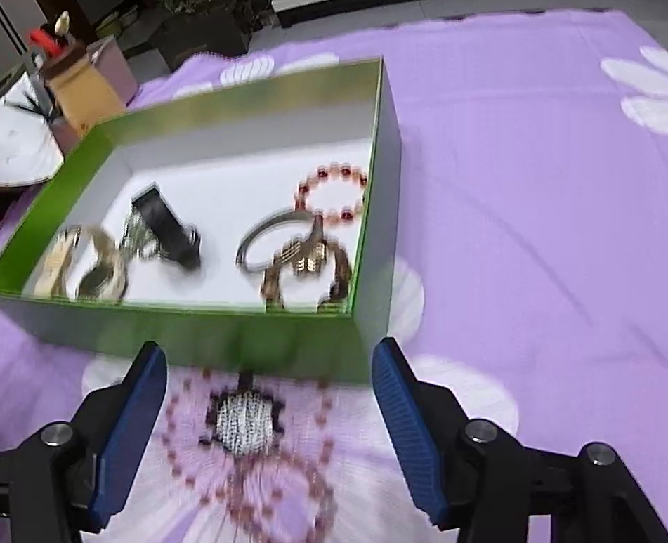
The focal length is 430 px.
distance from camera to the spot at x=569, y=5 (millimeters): 1313
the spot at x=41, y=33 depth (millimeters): 355
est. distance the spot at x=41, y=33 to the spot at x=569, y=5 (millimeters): 1806
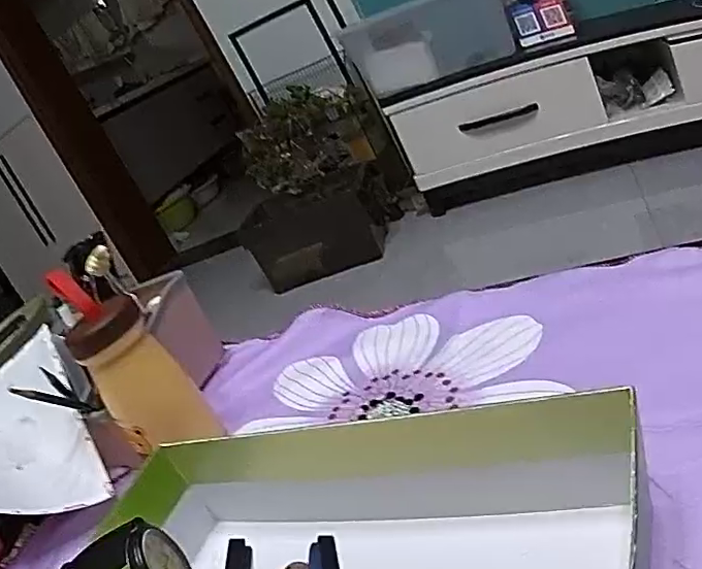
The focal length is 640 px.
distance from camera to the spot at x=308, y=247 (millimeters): 1905
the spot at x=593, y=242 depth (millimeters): 1445
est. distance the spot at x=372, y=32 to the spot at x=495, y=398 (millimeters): 1545
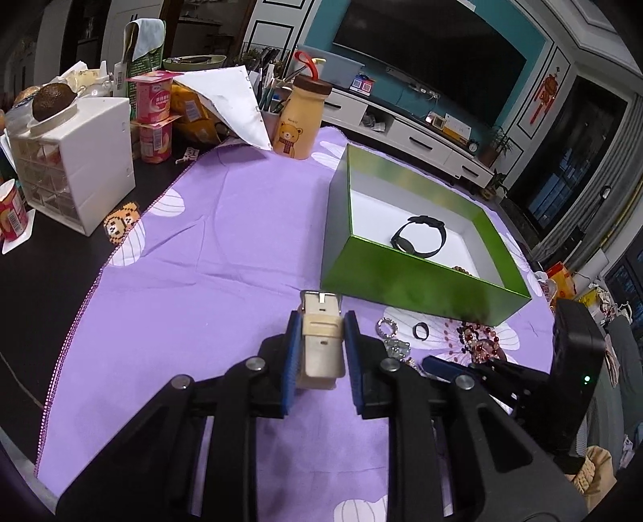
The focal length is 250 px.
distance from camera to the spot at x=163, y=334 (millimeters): 155
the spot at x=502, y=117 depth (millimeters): 1708
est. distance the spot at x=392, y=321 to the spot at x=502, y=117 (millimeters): 2717
